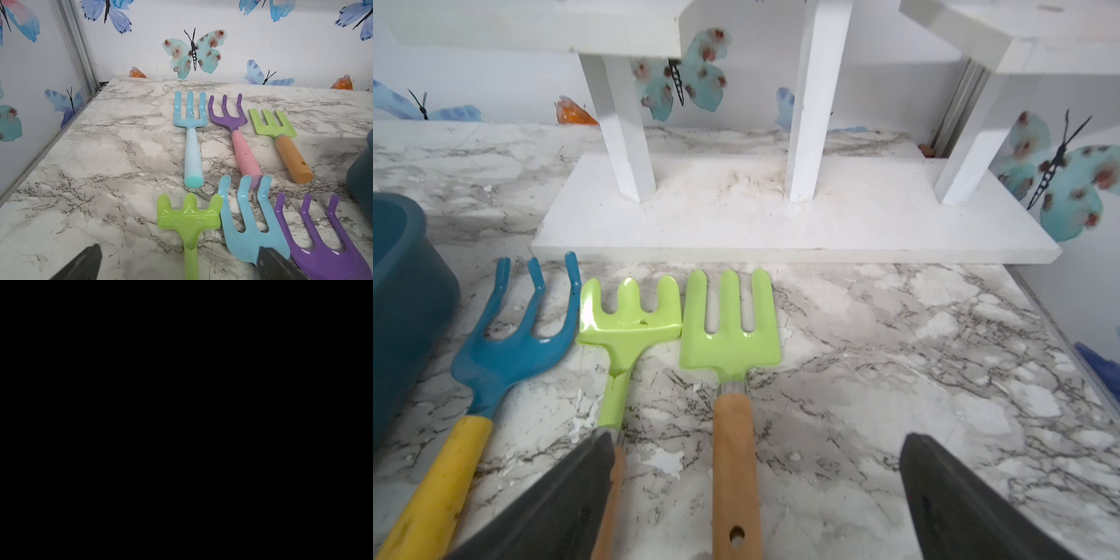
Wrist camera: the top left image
how far ahead of the gripper tips is the green hand rake @ (188, 217) along its axis
I need it in m. Roughly is fine. About 0.08 m
Please check if the fingers are aligned to the green hand rake @ (188, 217) within 0.03 m. Reply YES or NO. NO
